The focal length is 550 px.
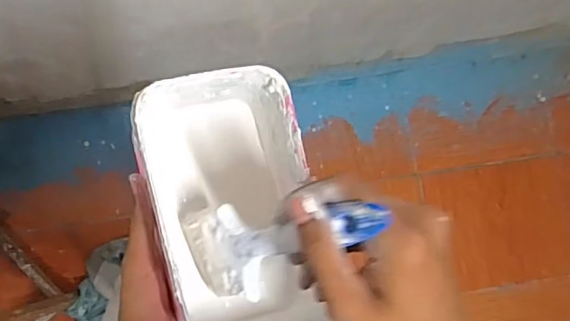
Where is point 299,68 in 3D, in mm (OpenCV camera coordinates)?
(34, -232, 1461)

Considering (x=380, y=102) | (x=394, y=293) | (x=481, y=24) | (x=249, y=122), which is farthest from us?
(x=380, y=102)

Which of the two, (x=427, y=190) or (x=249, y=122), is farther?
(x=427, y=190)

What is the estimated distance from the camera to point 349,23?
122.3 centimetres

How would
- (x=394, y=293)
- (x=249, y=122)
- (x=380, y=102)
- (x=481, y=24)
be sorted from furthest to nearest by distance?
1. (x=380, y=102)
2. (x=481, y=24)
3. (x=249, y=122)
4. (x=394, y=293)

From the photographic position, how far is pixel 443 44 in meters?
1.52

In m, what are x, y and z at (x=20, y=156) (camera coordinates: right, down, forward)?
(-0.706, -0.011, 1.421)

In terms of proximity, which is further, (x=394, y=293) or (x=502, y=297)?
(x=502, y=297)

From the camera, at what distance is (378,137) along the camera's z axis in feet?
5.19

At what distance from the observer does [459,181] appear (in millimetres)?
1581

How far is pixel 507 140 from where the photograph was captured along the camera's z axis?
5.270 feet

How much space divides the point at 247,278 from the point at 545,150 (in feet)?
4.88

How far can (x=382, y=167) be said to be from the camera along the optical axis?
5.185 ft

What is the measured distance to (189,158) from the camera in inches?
16.60

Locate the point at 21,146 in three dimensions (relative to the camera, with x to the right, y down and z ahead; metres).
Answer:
(-0.702, -0.037, 1.419)

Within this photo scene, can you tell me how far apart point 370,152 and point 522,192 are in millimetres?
460

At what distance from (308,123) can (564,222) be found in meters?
0.78

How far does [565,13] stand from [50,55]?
1235 mm

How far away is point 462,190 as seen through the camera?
5.179 feet

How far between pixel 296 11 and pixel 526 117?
0.84 m

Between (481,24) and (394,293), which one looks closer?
(394,293)

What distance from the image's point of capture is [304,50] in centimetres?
132.9

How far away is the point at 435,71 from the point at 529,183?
42.7 cm
